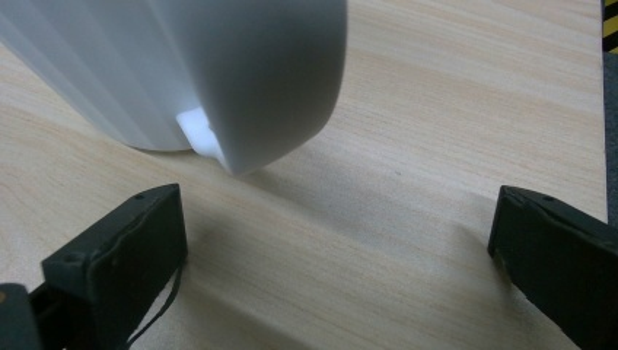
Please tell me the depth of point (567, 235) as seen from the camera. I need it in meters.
around 0.063m
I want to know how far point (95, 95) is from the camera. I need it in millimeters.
around 82mm
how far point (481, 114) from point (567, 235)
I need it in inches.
around 2.8in
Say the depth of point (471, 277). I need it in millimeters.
around 95mm
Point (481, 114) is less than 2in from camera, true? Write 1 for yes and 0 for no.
0
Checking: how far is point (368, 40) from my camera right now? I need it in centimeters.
around 14.1cm
